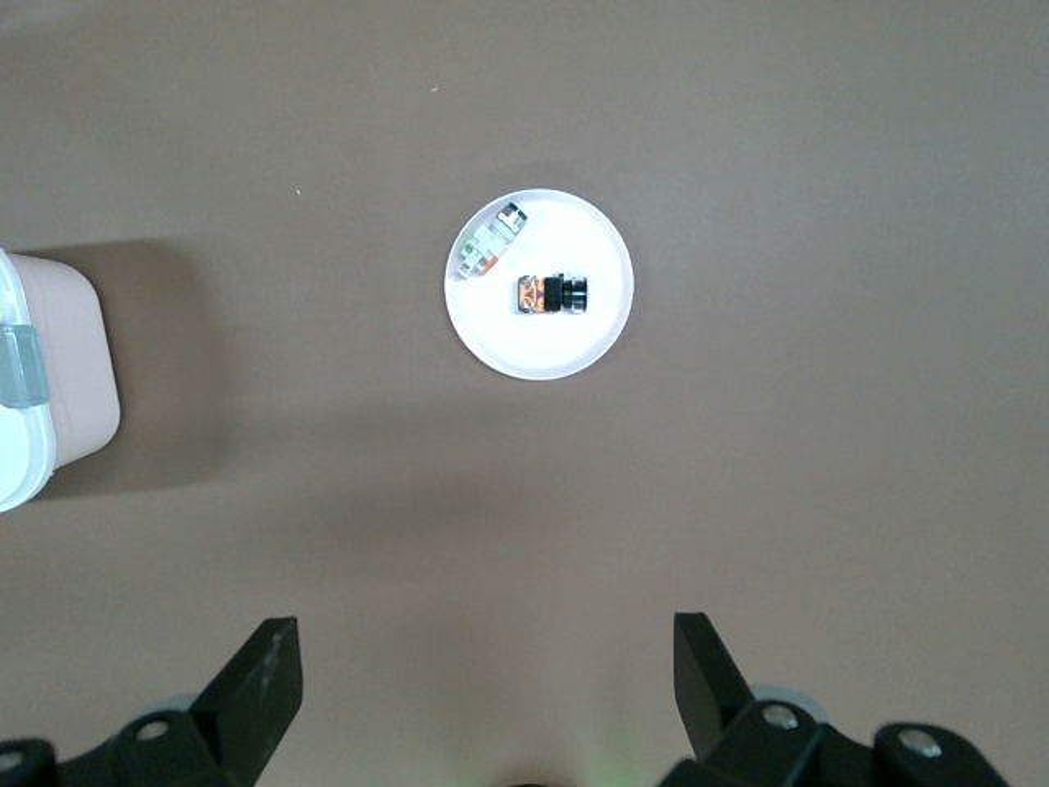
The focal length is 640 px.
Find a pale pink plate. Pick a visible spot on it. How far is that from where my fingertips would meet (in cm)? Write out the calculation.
Where the fingertips would meet: pixel (486, 627), depth ≈ 16.4 cm
Pale pink plate: pixel (541, 348), depth ≈ 64.3 cm
Forward = object depth - fingertip depth = 64.3 - 16.4 = 47.9 cm
Right of the fingertips ≈ 2.5 cm
Down from the fingertips ≈ -10.8 cm
Total distance = √(forward² + right² + down²) = √(47.9² + 2.5² + (-10.8)²) = 49.2 cm
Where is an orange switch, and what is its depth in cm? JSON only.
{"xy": [551, 295], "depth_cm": 61.7}
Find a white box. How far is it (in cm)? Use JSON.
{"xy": [51, 377], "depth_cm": 54.1}
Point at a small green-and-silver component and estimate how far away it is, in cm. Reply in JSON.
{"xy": [492, 243], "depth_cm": 59.8}
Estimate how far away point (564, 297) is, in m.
0.617
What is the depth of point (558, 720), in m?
0.705
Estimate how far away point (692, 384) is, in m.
0.648
